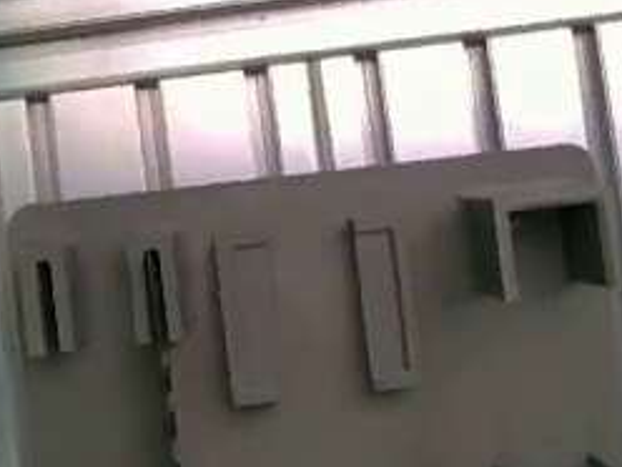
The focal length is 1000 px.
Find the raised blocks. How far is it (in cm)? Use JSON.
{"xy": [247, 320], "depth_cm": 33.9}
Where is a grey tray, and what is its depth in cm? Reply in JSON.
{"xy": [442, 460], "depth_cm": 34.5}
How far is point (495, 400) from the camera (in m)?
0.346
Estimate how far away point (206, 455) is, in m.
0.346
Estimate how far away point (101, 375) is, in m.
0.348
